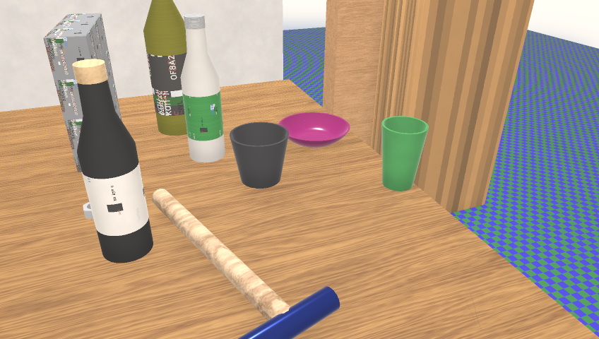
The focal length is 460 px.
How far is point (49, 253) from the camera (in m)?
0.555
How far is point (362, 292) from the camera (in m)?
0.503
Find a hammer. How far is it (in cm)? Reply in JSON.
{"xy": [248, 282], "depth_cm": 48.1}
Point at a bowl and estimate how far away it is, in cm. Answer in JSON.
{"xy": [315, 128], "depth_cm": 87.6}
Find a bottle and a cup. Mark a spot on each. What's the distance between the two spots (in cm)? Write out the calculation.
Bottle: pixel (201, 95), depth ~ 70.8 cm
Cup: pixel (402, 150), depth ~ 65.0 cm
Difference in the image plane ~ 31.0 cm
Depth difference = 70.8 - 65.0 = 5.8 cm
Total distance = sqrt(difference in the image plane**2 + depth difference**2) = sqrt(31.0**2 + 5.8**2) = 31.5 cm
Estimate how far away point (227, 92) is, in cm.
107.0
